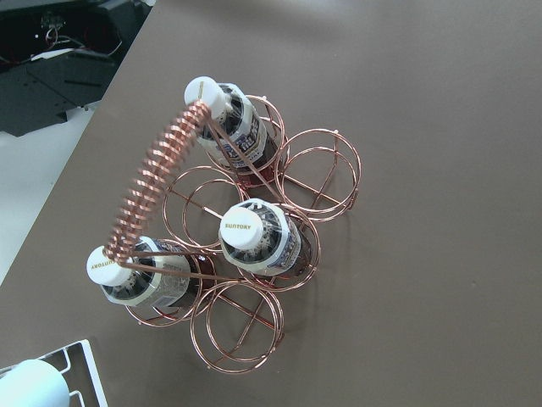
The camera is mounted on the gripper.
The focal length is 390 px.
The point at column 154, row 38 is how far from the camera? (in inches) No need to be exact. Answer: approx. 23 in
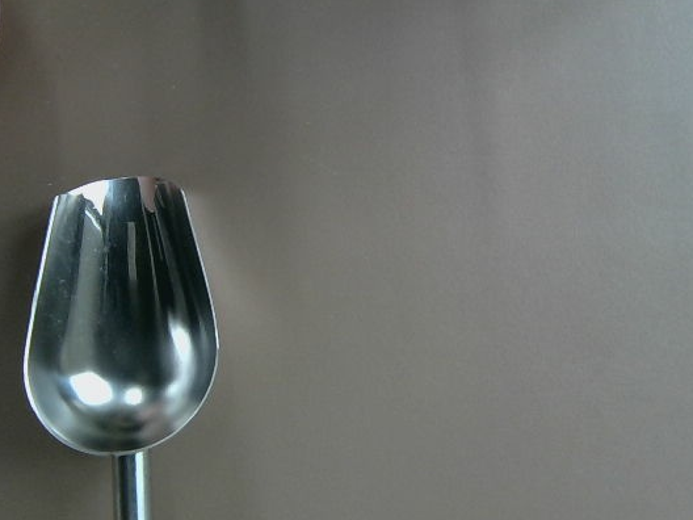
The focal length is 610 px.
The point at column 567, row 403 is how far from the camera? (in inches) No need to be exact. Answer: approx. 15 in
